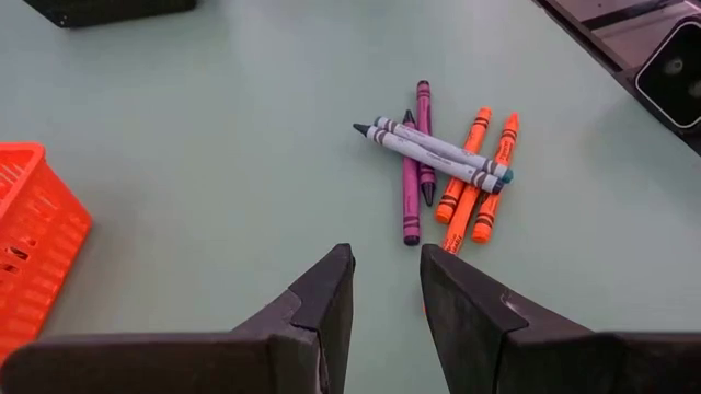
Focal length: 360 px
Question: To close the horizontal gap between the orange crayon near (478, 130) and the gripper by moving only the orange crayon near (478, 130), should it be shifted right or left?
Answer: Left.

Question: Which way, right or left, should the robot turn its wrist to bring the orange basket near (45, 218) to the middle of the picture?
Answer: Left.

